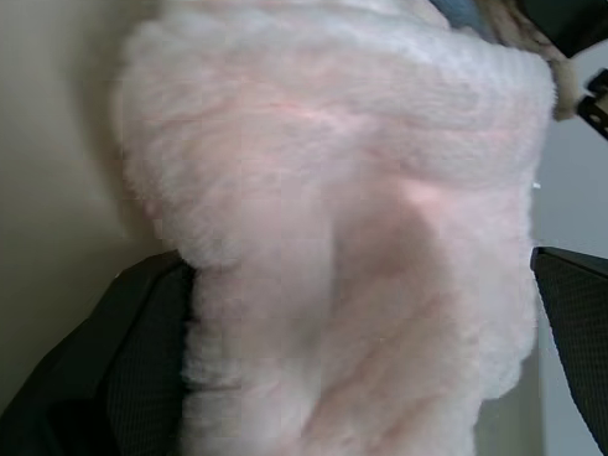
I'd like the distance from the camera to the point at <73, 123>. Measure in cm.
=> 7.9 centimetres
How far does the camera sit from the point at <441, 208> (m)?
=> 0.126 metres
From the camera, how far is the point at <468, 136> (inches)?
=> 4.2 inches
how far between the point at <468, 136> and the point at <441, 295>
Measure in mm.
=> 39 millimetres
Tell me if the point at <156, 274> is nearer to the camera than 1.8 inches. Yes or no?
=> no
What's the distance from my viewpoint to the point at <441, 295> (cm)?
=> 11.9 centimetres
